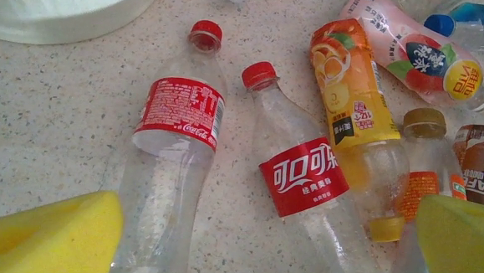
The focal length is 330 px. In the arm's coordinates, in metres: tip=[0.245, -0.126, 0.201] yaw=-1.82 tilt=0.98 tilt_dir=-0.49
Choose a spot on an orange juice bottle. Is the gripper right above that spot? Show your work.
Orange juice bottle: pixel (351, 100)
Spot straight below the gripper: (189, 236)
Gap right in the picture ≈ 0.122 m
Gap up in the picture ≈ 0.110 m
Picture right, in the arm's axes = (cos(yaw), sin(yaw)) = (cos(-1.82), sin(-1.82)) = (-0.247, -0.969)
Picture up, in the arm's axes = (-sin(yaw), cos(yaw)) = (0.969, -0.247)
Move = gap right × picture right + gap up × picture up = 0.122 × (-0.247, -0.969) + 0.110 × (0.969, -0.247) = (0.076, -0.145) m
Target = tip + move = (0.245, -0.126) + (0.076, -0.145) = (0.321, -0.271) m
Distance to move = √(0.076² + (-0.145)²) = 0.164 m
Lined up (within 0.02 m)? 0.164 ≥ 0.02, so no
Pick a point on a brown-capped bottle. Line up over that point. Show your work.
Brown-capped bottle: pixel (426, 167)
Spot straight below the gripper: (189, 236)
Gap right in the picture ≈ 0.206 m
Gap up in the picture ≈ 0.063 m
Picture right, in the arm's axes = (cos(yaw), sin(yaw)) = (cos(-1.82), sin(-1.82)) = (-0.247, -0.969)
Picture up, in the arm's axes = (-sin(yaw), cos(yaw)) = (0.969, -0.247)
Move = gap right × picture right + gap up × picture up = 0.206 × (-0.247, -0.969) + 0.063 × (0.969, -0.247) = (0.010, -0.215) m
Target = tip + move = (0.245, -0.126) + (0.010, -0.215) = (0.255, -0.341) m
Distance to move = √(0.010² + (-0.215)²) = 0.215 m
Already lined up (within 0.02 m)? 0.215 ≥ 0.02, so no
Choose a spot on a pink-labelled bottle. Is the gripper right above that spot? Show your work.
Pink-labelled bottle: pixel (415, 54)
Spot straight below the gripper: (189, 236)
Gap right in the picture ≈ 0.211 m
Gap up in the picture ≈ 0.181 m
Picture right, in the arm's axes = (cos(yaw), sin(yaw)) = (cos(-1.82), sin(-1.82)) = (-0.247, -0.969)
Picture up, in the arm's axes = (-sin(yaw), cos(yaw)) = (0.969, -0.247)
Move = gap right × picture right + gap up × picture up = 0.211 × (-0.247, -0.969) + 0.181 × (0.969, -0.247) = (0.123, -0.249) m
Target = tip + move = (0.245, -0.126) + (0.123, -0.249) = (0.368, -0.375) m
Distance to move = √(0.123² + (-0.249)²) = 0.278 m
Lined up (within 0.02 m)? 0.278 ≥ 0.02, so no
